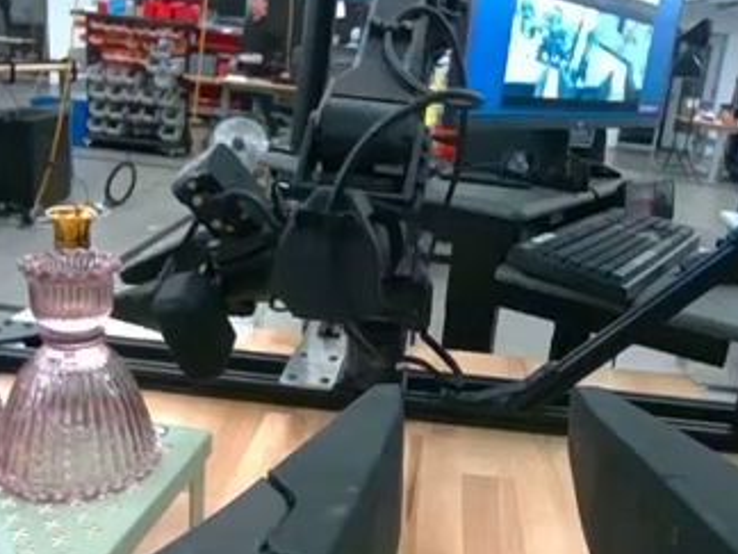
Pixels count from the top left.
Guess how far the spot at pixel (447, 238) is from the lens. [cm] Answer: 98.1 cm
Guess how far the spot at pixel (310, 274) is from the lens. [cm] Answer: 42.3 cm
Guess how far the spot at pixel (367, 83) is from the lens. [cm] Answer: 50.4 cm
